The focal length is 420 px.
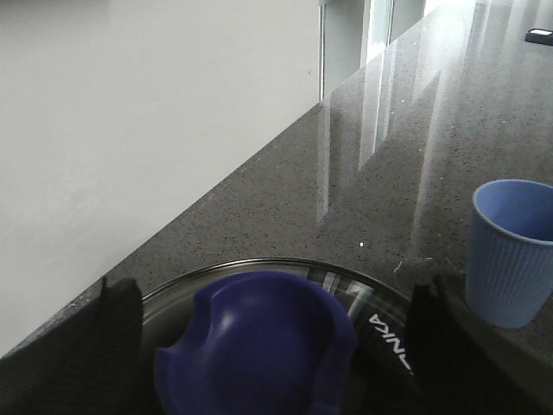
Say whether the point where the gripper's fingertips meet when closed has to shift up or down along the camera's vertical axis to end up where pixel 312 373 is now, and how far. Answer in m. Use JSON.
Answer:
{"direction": "down", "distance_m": 0.022}

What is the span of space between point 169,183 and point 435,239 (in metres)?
0.292

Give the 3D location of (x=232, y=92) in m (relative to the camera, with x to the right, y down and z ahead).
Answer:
(-0.055, -0.123, 0.533)

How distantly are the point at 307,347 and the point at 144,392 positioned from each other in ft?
0.241

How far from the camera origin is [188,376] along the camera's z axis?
0.417ft

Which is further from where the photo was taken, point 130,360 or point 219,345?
point 219,345

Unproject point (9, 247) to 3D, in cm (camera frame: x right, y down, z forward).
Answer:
(-20.3, 4.4, 32.6)

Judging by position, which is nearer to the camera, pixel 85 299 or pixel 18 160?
pixel 18 160

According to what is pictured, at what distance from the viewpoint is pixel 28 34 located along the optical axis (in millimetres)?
304

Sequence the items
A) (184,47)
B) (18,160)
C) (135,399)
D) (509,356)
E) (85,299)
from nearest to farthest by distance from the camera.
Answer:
1. (509,356)
2. (135,399)
3. (18,160)
4. (85,299)
5. (184,47)

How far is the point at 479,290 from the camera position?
35.0cm

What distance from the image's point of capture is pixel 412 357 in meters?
0.108

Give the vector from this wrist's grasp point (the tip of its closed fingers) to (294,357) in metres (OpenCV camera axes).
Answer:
(0.006, 0.019, 0.017)

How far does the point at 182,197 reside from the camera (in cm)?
49.4

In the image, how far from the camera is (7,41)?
293 millimetres

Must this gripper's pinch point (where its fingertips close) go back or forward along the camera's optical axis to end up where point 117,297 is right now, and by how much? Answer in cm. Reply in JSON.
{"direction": "back", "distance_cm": 2.0}

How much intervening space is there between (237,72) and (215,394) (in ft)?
1.503

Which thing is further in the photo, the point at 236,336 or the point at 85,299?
the point at 85,299

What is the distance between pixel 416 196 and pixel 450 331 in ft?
1.491

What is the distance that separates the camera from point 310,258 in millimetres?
438

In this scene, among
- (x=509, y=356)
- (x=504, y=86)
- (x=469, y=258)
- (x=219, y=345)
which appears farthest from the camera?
(x=504, y=86)

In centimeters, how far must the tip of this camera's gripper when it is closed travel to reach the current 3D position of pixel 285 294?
3.5

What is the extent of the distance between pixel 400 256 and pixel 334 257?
0.219 feet

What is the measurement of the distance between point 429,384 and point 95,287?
0.372 m

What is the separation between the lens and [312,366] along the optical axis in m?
0.131

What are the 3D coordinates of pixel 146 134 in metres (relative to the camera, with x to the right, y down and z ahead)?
(-0.127, -0.054, 0.416)

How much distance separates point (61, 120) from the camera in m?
0.339
